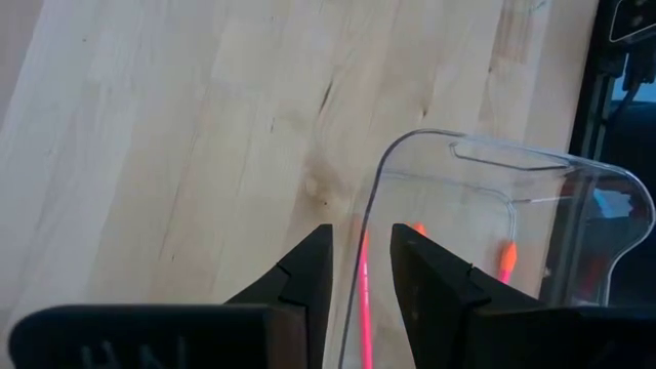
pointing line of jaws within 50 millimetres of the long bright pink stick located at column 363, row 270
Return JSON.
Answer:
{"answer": false}
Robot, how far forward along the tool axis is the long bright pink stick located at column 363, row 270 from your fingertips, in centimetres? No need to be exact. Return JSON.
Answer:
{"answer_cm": 15}
